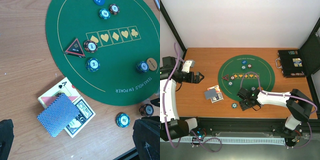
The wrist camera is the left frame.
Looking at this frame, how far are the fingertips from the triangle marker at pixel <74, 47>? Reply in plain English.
The triangle marker at pixel <74, 47> is located 0.321 meters from the end effector's fingertips.

